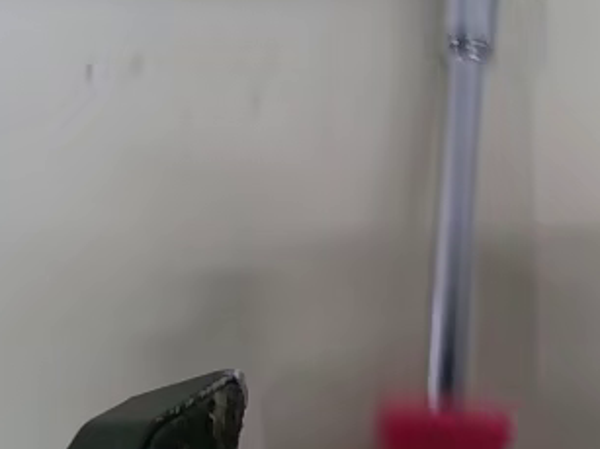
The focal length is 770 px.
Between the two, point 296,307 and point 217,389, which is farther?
point 296,307

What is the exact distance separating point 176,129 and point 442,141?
4.1 centimetres

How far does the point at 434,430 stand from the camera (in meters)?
0.104

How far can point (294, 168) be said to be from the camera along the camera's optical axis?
121mm

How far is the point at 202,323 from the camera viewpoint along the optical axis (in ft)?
0.375

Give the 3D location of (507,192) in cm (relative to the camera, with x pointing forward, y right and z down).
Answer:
(12.0, 3.3, -0.5)

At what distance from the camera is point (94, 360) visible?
11.3 centimetres

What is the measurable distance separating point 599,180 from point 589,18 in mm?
29

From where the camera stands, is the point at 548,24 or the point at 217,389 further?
the point at 548,24

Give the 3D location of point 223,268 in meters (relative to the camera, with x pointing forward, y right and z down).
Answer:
(0.117, -0.011, 0.007)

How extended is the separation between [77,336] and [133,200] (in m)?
0.022

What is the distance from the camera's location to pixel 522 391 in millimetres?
109

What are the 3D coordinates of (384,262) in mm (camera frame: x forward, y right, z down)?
(116, 13, 6)

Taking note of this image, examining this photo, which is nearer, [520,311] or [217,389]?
[217,389]

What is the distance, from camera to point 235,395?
99mm

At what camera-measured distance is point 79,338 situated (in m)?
0.114

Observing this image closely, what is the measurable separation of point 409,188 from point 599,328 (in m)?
0.037

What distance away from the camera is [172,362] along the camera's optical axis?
0.112 m

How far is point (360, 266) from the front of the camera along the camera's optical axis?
0.116 meters

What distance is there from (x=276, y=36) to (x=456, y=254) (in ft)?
0.148

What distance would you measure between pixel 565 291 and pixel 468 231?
18 mm
